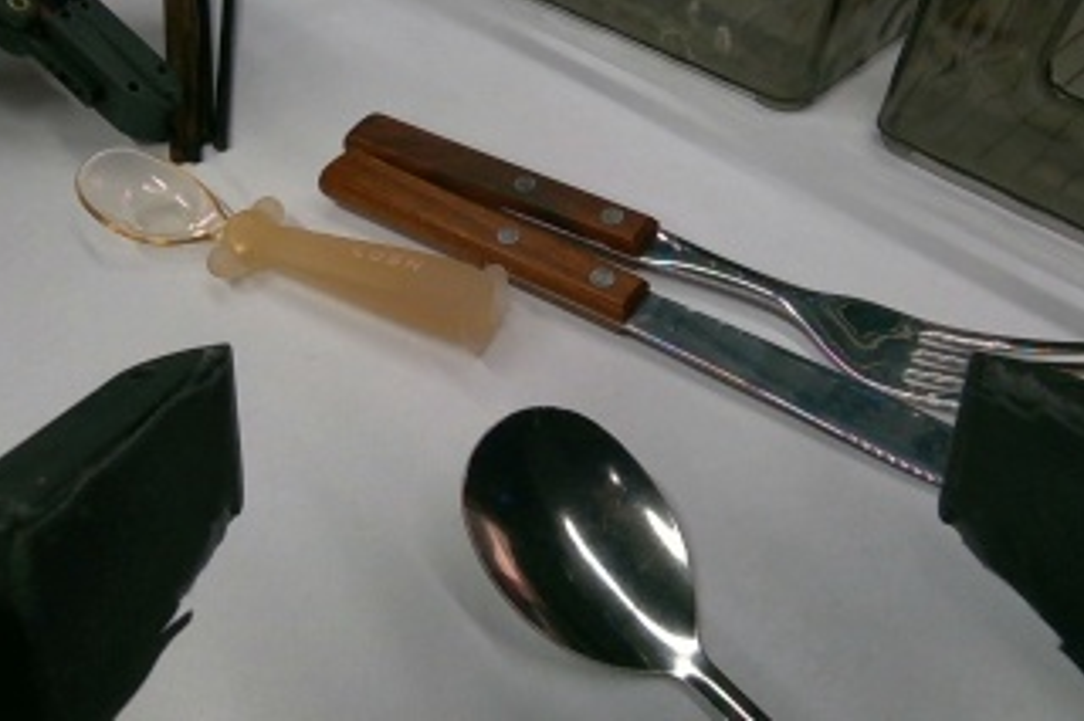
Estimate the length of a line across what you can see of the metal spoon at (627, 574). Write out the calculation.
Physical size ≈ 3.1 cm
Endpoints: (550, 637), (682, 531)
Apparent size = √((682 - 550)² + (637 - 531)²) = 169 px
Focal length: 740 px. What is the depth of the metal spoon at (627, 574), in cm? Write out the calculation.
Distance from the camera = focal length · physical size / apparent size = 740 · 3.1 / 169 = 13.6 cm
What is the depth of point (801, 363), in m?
0.161
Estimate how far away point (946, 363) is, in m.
0.157
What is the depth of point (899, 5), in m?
0.230
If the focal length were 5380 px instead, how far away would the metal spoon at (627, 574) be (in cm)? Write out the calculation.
Distance from the camera = focal length · physical size / apparent size = 5380 · 3.1 / 169 = 98.7 cm
